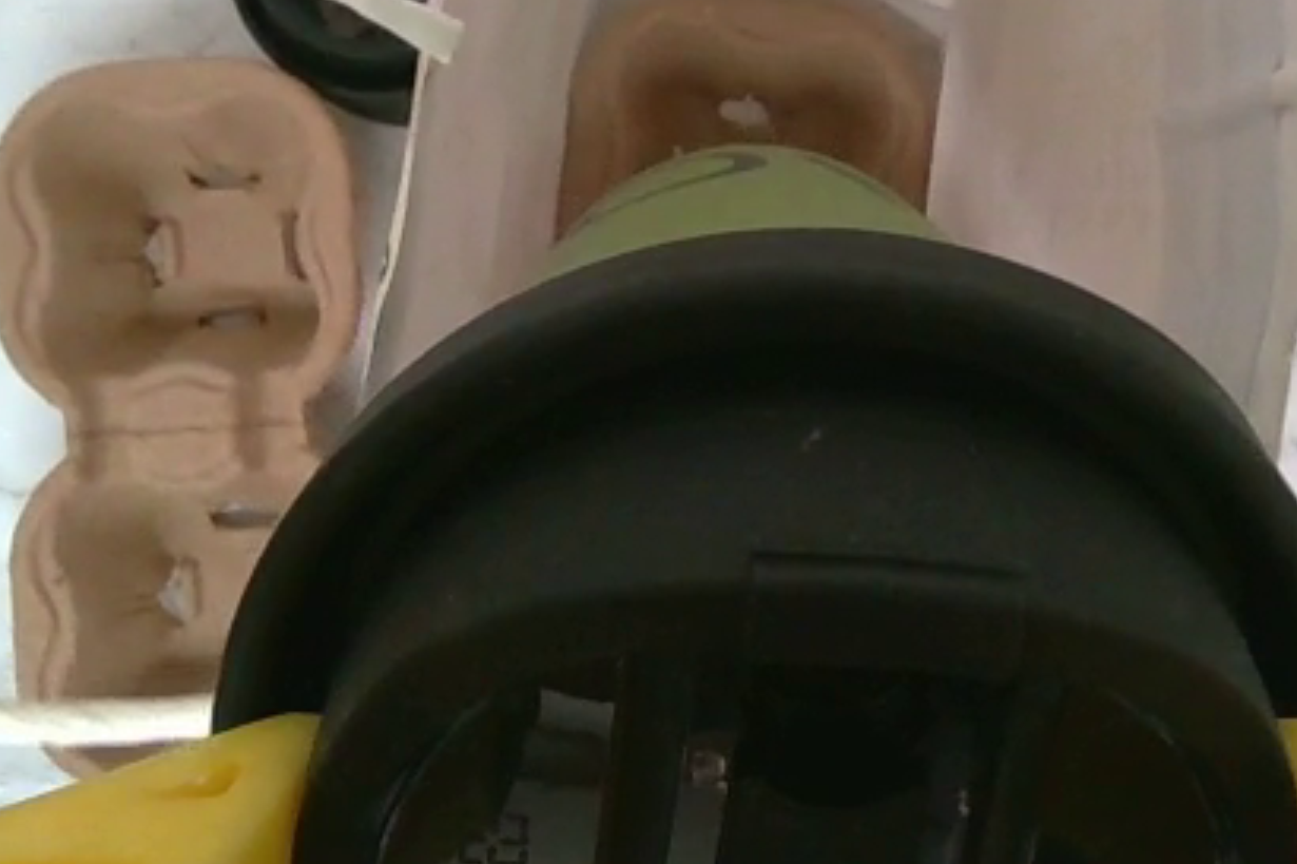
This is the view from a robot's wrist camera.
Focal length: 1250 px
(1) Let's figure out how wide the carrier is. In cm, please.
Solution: 8.9
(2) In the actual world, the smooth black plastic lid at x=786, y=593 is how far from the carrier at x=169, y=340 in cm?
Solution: 36.5
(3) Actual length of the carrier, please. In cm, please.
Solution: 19.2
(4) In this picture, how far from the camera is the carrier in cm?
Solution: 37.9
